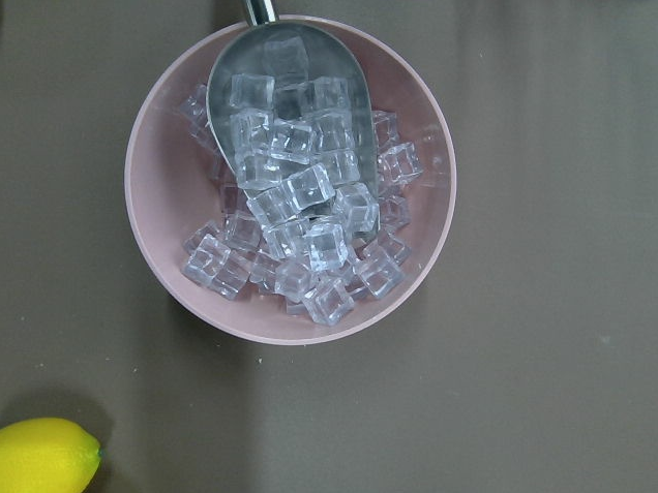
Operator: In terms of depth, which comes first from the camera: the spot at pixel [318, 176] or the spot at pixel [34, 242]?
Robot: the spot at pixel [318, 176]
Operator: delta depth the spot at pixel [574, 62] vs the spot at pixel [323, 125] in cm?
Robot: roughly 9.2 centimetres
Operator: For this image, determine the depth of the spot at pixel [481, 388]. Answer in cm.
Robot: roughly 38.4 centimetres
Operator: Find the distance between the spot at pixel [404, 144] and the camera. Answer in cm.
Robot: roughly 33.1 centimetres
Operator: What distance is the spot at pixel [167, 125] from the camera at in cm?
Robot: roughly 30.9 centimetres
